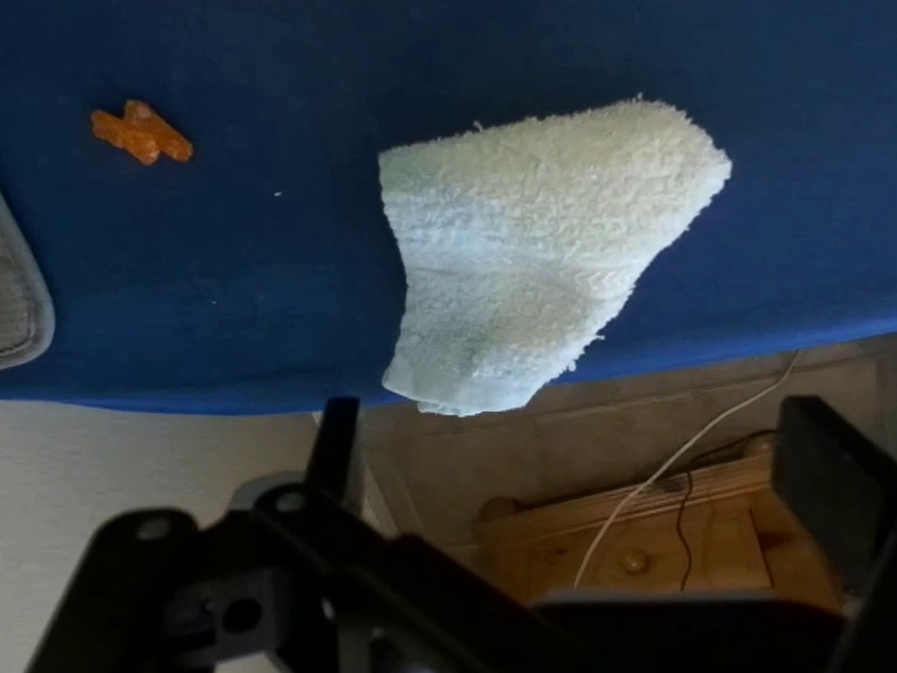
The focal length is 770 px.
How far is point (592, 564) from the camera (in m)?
1.363
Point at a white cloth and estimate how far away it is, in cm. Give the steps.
Pixel: (518, 251)
Endpoints: (530, 117), (573, 368)
Size in the image = sqrt((573 - 530)**2 + (368 - 117)**2) = 255 px
Physical size ~ 10.0 cm
Depth = focal length * physical size / size in the image = 770 * 10.0 / 255 = 30.2 cm
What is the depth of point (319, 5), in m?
0.287
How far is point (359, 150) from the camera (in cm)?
31.1
